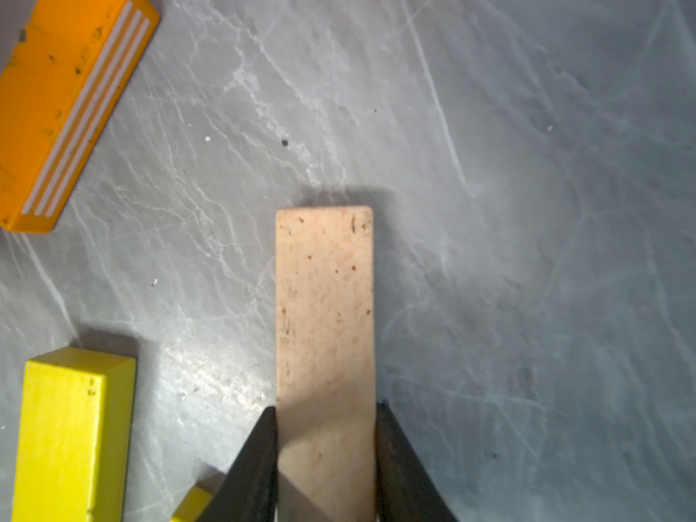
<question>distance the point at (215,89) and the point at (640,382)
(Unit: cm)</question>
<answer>around 16.6 cm</answer>
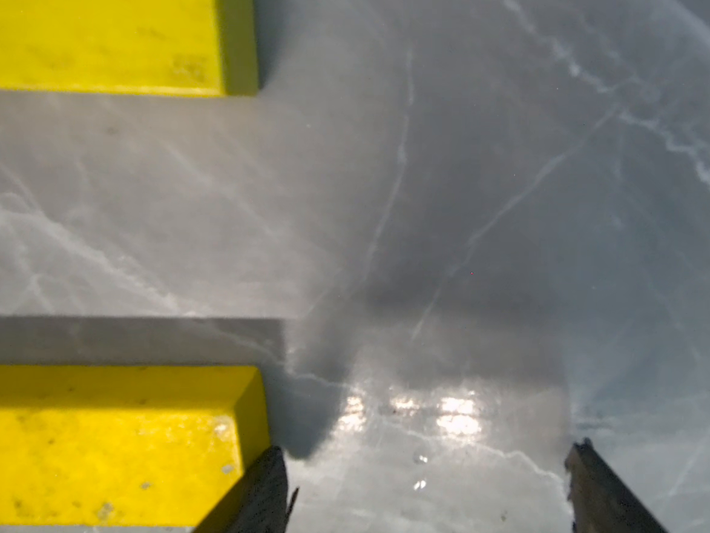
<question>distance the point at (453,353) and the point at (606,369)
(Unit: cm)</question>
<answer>around 3.6 cm</answer>
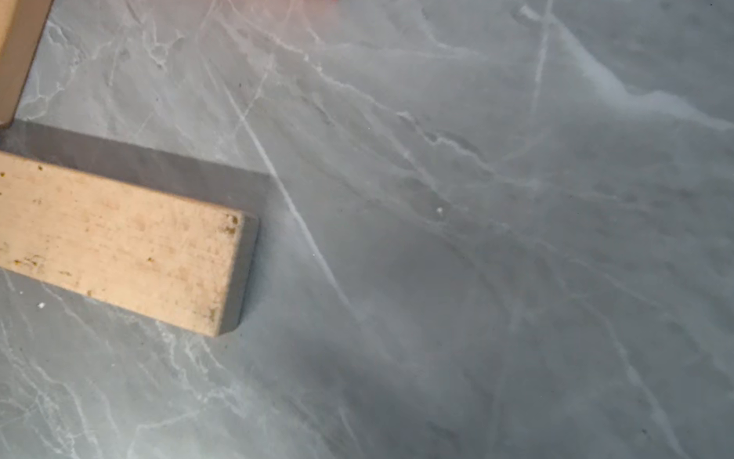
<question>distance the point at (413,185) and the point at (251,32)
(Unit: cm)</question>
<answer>around 6.0 cm</answer>
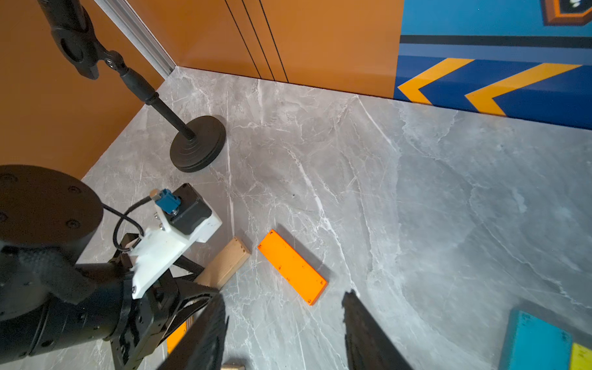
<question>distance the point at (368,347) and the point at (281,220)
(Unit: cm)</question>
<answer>around 23.0 cm</answer>
